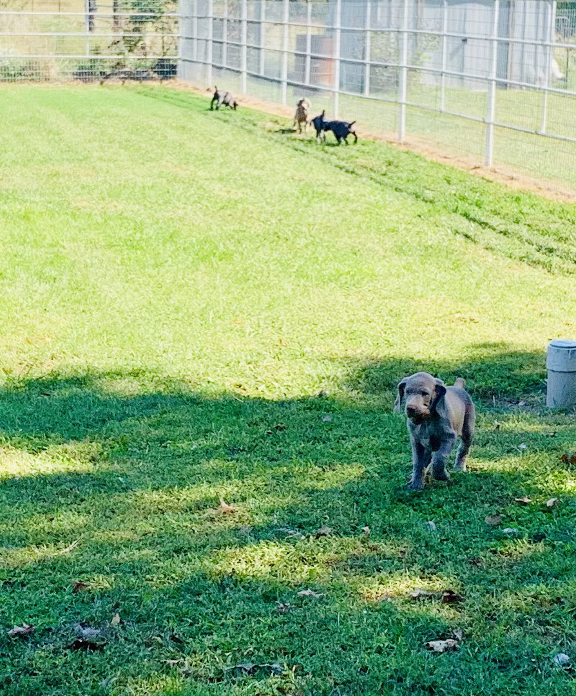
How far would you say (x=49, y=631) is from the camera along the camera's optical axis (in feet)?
16.2

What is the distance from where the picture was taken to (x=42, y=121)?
24.9 metres

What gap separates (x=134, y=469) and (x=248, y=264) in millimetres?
5455

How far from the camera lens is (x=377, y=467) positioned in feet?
22.0

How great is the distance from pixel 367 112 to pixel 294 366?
58.9 feet

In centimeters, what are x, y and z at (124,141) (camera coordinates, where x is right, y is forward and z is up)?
(-238, 2197, 300)

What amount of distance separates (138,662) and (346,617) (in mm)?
756

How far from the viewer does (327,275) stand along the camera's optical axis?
11569 millimetres

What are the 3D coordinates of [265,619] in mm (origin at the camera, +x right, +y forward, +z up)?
(-78, 5003, -936)

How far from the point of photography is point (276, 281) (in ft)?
37.4

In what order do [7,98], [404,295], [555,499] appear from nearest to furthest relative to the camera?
[555,499] → [404,295] → [7,98]

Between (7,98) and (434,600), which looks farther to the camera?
(7,98)

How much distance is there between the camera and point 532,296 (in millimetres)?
10725

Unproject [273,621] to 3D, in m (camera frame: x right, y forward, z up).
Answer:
(-0.05, 4.98, -0.94)

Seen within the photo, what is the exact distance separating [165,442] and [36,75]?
3039cm

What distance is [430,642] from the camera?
15.6ft

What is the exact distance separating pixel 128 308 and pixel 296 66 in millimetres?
19446

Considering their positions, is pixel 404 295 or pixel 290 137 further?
pixel 290 137

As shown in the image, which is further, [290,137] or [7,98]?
[7,98]

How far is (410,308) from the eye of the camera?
1035 centimetres

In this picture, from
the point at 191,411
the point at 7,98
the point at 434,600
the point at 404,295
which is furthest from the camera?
the point at 7,98

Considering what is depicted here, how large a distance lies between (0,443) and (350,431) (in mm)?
1713

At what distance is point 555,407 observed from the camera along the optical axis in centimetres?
778
